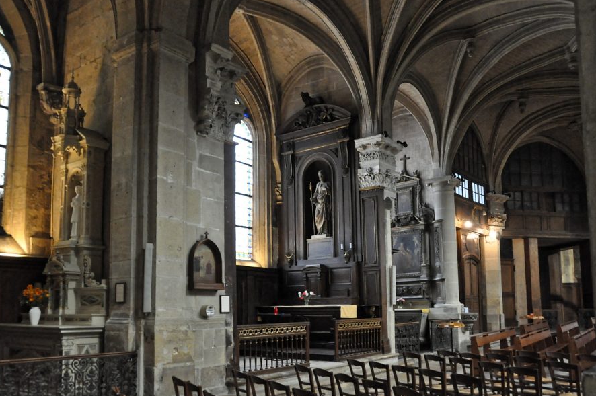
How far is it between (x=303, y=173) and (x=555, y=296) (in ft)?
60.8

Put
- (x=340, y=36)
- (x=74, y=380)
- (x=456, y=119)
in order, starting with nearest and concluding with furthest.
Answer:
(x=74, y=380) < (x=340, y=36) < (x=456, y=119)

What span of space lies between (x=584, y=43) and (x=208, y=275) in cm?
733

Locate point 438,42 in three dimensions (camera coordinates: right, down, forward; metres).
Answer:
(3.90, -4.31, 16.62)

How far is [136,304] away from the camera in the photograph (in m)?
9.14

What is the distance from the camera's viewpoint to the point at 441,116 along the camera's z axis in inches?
768

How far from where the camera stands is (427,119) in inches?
771

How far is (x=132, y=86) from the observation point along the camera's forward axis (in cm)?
969

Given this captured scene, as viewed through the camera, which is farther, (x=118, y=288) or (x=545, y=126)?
(x=545, y=126)

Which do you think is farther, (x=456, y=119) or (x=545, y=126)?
(x=545, y=126)

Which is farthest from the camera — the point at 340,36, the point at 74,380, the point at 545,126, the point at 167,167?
the point at 545,126

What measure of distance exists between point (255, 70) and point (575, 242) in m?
18.6

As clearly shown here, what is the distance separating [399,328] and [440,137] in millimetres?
6616

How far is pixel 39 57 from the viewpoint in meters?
12.1

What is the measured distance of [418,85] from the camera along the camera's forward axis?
18.2m

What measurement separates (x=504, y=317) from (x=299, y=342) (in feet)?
43.1

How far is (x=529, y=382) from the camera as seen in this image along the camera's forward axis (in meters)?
8.52

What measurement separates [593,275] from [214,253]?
7271 millimetres

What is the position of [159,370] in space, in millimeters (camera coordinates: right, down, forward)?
(-2038, 2536, 8806)

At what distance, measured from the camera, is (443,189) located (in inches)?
782

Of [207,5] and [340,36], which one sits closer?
[207,5]

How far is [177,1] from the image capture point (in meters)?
10.1

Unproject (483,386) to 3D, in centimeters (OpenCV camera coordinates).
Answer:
(226, 229, 730)
